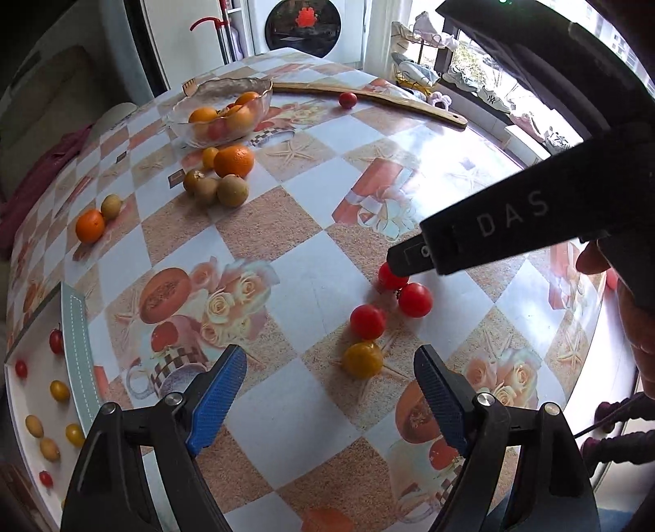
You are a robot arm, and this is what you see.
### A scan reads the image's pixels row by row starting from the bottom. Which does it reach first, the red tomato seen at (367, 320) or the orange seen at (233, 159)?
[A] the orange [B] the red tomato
B

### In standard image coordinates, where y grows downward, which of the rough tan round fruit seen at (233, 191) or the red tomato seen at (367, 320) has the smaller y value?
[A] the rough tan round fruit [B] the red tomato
A

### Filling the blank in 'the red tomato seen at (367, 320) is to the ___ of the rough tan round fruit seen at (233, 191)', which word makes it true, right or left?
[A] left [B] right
B

